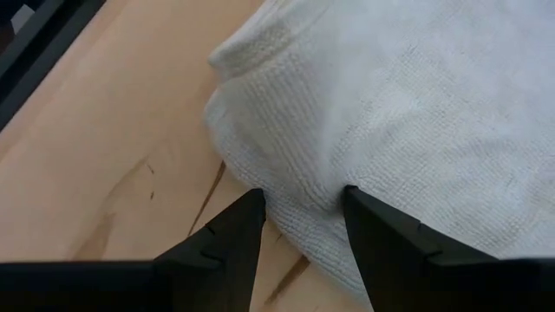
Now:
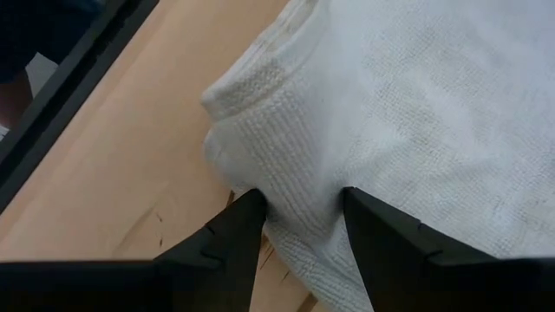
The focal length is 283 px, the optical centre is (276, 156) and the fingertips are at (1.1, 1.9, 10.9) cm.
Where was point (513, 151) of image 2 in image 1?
[534, 128]
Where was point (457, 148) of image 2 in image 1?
[476, 122]
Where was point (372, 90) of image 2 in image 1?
[393, 54]
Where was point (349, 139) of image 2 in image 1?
[358, 106]
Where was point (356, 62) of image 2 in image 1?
[377, 24]
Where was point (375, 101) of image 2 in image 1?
[396, 66]
